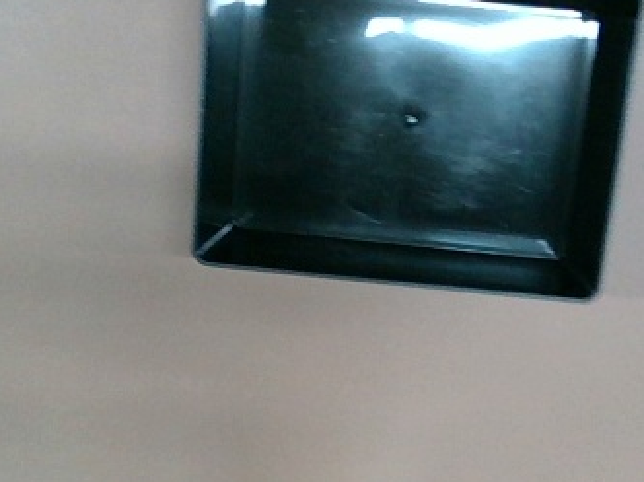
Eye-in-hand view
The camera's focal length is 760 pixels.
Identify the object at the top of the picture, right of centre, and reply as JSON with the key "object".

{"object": "dark rectangular plastic tray"}

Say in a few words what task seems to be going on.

Unclear; perhaps approaching an empty container

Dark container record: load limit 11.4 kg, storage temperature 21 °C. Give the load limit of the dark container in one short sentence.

The dark container's load limit is 11.4 kg.

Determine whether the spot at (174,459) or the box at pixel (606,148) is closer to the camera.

box at pixel (606,148)

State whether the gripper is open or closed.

The gripper isn't visible in the photo, so I can't tell whether it is open or closed.

